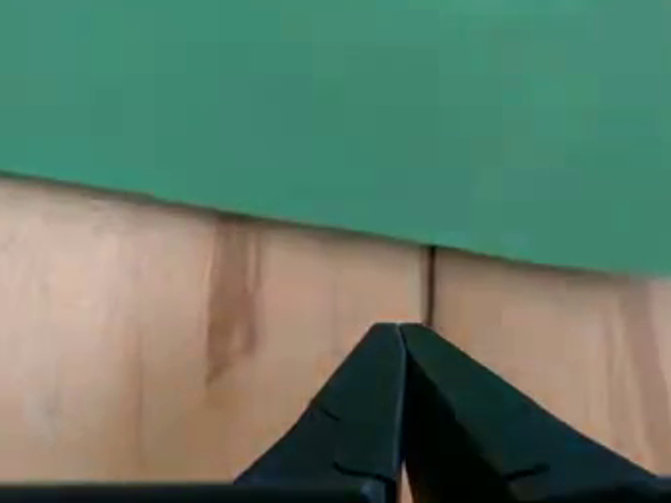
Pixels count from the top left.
[INFO] estimated 3D distance, the spot at <252, 337> to the spot at <487, 458>: 7.9 centimetres
[INFO] the spot at <646, 173>–the spot at <173, 181> distance: 11.7 centimetres
[INFO] depth of the spot at <252, 337>: 13.5 centimetres
[INFO] the spot at <646, 173> depth value: 16.2 centimetres
[INFO] the spot at <173, 181> observed depth: 13.6 centimetres
[INFO] depth to the spot at <487, 458>: 6.3 centimetres
